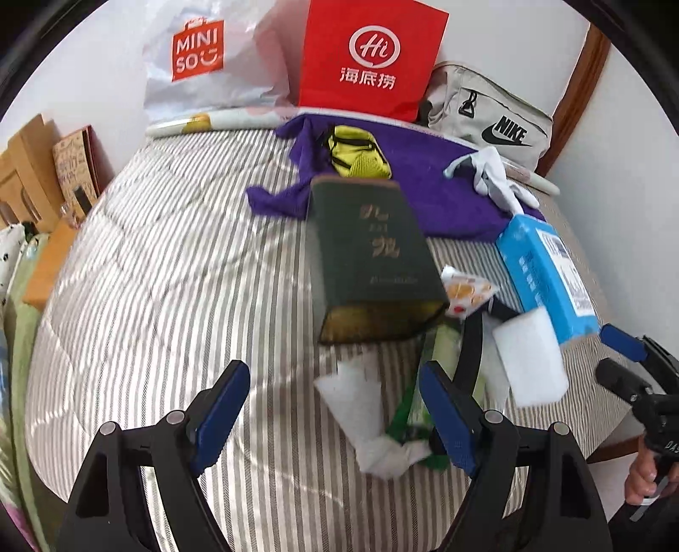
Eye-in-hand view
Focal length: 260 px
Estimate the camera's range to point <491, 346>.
around 210 millimeters
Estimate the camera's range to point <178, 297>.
around 186 millimeters
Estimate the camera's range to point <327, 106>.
around 378 millimeters
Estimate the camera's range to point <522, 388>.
around 176 millimeters
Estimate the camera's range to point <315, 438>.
around 153 millimeters
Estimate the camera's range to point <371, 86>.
around 344 millimeters
